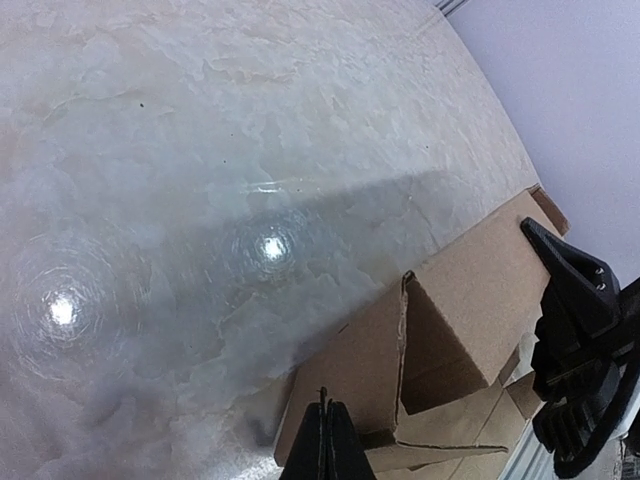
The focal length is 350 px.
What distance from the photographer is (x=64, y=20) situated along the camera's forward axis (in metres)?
0.15

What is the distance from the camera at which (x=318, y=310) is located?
0.20 m

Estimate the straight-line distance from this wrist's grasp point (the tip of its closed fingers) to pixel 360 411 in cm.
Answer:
1.8

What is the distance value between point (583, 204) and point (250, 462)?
761 millimetres

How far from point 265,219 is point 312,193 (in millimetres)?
42

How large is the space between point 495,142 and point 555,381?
1.401ft

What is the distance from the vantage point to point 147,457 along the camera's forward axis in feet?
0.38

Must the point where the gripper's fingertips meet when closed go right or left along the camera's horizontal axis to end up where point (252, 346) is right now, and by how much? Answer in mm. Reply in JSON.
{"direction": "left", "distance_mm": 35}

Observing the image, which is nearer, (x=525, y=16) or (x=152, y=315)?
(x=152, y=315)

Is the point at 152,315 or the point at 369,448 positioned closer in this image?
the point at 369,448

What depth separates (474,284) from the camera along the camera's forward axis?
128 mm

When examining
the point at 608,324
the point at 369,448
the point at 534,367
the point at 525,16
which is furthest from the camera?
the point at 525,16

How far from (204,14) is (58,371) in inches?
9.96

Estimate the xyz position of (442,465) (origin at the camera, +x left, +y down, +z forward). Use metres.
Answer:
(-0.084, 0.156, 0.201)

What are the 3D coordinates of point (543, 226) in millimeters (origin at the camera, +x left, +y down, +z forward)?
(-135, -9, 186)

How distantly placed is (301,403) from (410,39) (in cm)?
49.1

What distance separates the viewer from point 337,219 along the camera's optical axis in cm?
22.8

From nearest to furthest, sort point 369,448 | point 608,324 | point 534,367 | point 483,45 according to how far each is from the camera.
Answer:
point 369,448 → point 608,324 → point 534,367 → point 483,45

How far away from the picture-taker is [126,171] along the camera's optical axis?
15.4 centimetres

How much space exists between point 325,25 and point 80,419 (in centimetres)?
37.3

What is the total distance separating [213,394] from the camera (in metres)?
0.14

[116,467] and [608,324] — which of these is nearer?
[116,467]

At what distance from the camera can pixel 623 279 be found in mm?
549

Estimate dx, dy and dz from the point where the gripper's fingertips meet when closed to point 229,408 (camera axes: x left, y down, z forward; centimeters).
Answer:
(4.3, 2.7, 5.3)

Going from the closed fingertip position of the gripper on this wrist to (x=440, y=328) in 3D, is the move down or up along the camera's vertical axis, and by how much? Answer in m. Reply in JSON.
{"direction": "up", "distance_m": 0.021}

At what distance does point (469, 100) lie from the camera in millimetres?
496

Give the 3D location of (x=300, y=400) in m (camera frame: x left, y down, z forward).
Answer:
(0.009, 0.073, 0.151)
